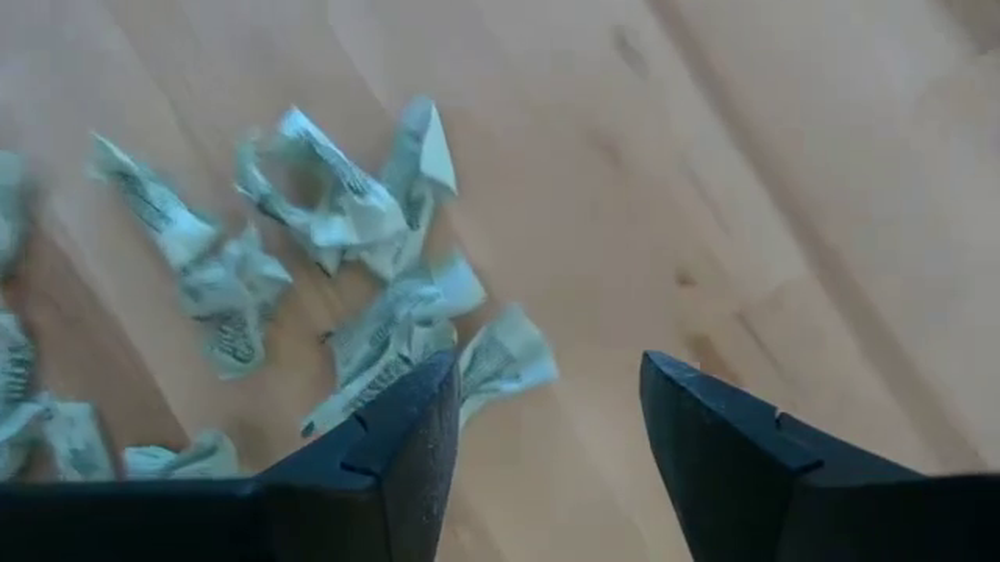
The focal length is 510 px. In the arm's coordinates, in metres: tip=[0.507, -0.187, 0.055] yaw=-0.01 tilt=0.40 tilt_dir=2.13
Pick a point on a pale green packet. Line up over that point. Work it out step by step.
Pale green packet: at (210, 459)
Going straight down, the gripper lands at: (581, 336)
Error right in the image ≈ -0.137 m
Error up in the image ≈ -0.049 m
Image right, in the arm's axes = (cos(yaw), sin(yaw)) = (cos(-0.01), sin(-0.01)) = (1.000, -0.010)
Image up, in the arm's axes = (-sin(yaw), cos(yaw)) = (0.010, 1.000)
Move = error right × image right + error up × image up = -0.137 × (1.000, -0.010) + (-0.049) × (0.010, 1.000) = (-0.137, -0.048) m
New position = tip + move = (0.507, -0.187) + (-0.137, -0.048) = (0.370, -0.235) m
Length of the move = √((-0.137)² + (-0.048)²) = 0.145 m
Lined up already (within 0.02 m)? 0.145 ≥ 0.02, so no
